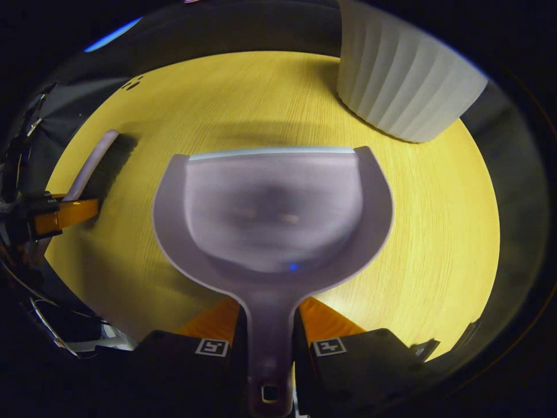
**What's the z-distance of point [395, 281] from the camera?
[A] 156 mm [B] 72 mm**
[A]

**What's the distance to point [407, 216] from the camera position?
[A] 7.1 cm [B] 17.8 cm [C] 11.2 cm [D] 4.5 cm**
[B]

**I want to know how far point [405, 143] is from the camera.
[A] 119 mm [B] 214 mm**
[B]

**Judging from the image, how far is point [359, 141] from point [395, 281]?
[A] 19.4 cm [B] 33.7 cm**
[A]

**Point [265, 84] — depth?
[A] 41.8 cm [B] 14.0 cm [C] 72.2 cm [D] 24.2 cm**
[D]

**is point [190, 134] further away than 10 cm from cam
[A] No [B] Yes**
[B]

